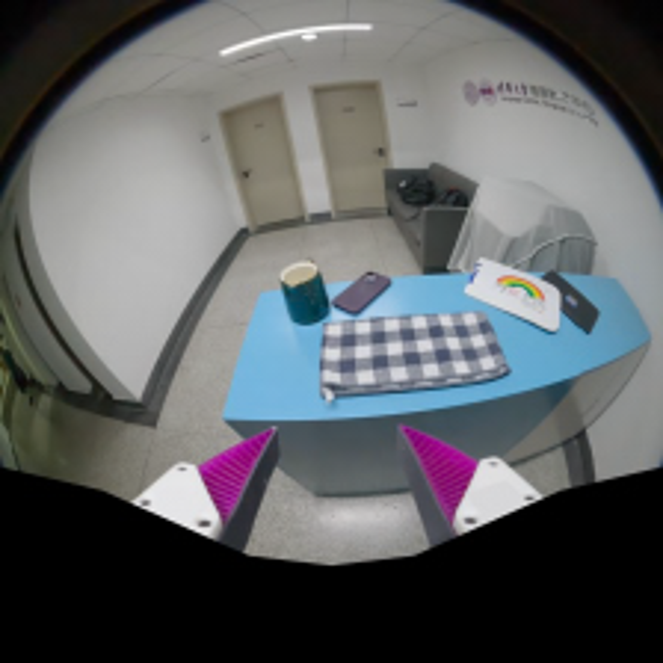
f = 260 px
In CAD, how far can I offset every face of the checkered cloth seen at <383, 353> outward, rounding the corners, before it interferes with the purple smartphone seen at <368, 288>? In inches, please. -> approx. 2 inches
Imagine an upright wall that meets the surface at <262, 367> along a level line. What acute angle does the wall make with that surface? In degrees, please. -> approx. 90 degrees
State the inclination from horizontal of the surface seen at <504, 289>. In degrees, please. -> approx. 4 degrees
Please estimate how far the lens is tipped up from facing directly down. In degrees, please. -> approx. 45 degrees
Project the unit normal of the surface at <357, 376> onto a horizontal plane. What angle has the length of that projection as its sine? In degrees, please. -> approx. 3 degrees
